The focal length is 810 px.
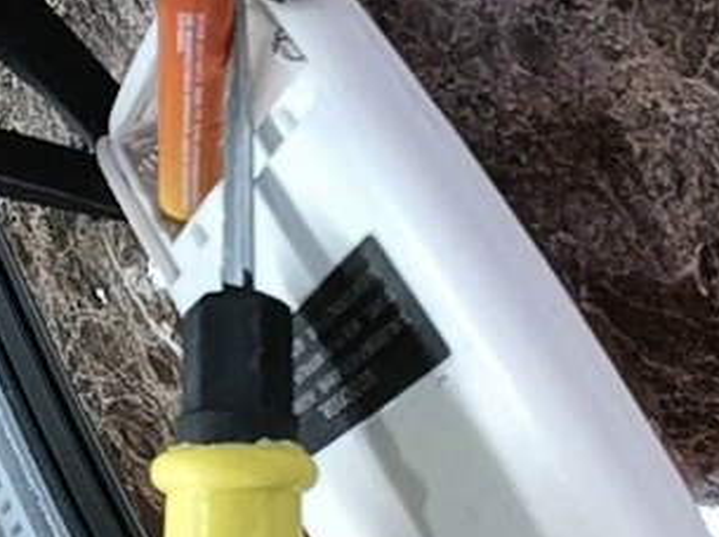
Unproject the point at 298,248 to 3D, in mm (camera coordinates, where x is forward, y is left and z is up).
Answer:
(102, 8, 3)

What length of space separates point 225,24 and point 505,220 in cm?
4.7

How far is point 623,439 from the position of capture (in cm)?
8.4

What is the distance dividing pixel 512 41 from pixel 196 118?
6.5cm

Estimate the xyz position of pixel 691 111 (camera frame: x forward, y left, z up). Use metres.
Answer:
(0.127, -0.056, 0.025)

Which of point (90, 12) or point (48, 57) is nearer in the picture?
point (48, 57)

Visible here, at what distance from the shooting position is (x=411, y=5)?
15.7cm

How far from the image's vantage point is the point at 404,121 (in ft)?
0.301

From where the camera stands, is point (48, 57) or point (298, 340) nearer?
point (298, 340)

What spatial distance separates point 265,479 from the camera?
8.2 centimetres

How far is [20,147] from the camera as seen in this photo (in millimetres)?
126

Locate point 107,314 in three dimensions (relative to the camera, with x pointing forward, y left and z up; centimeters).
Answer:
(24.9, 8.0, -1.5)

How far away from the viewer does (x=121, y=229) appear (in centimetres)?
23.5

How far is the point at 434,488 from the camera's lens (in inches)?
3.77

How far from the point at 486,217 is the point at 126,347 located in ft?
0.597

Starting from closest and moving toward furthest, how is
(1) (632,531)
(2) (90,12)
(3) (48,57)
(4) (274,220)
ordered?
(1) (632,531)
(4) (274,220)
(3) (48,57)
(2) (90,12)

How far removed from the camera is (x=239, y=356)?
0.088m

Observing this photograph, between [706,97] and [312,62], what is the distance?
0.071 meters

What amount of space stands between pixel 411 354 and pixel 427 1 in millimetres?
87

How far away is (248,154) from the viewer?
10.3 centimetres

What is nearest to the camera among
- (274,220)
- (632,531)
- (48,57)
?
(632,531)
